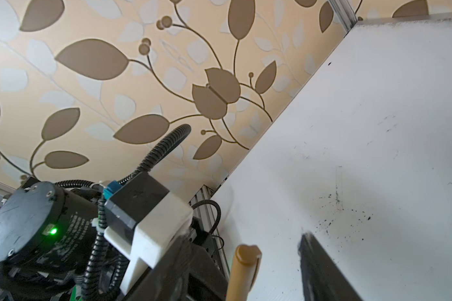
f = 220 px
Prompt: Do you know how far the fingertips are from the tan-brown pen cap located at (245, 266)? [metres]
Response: approximately 0.023 m

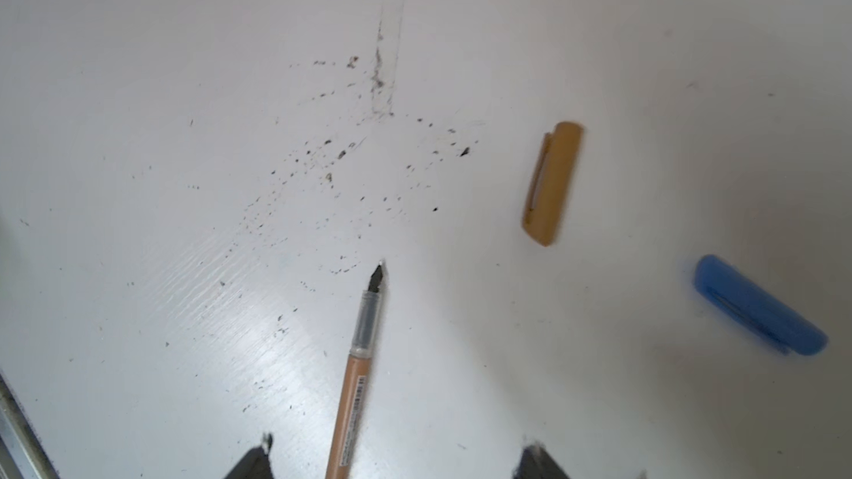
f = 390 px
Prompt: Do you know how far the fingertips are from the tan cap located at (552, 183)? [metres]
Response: approximately 0.150 m

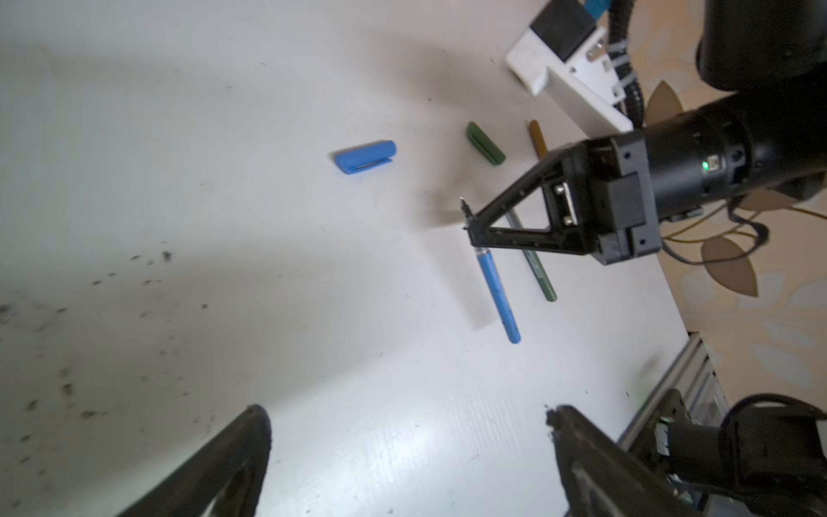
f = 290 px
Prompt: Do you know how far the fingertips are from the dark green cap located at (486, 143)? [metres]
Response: approximately 0.308 m

